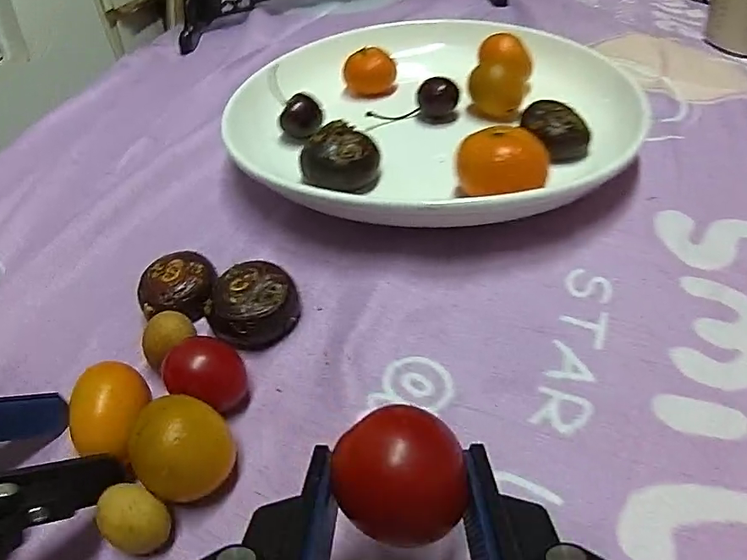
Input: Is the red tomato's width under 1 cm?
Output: no
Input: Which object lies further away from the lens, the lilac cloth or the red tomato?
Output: lilac cloth
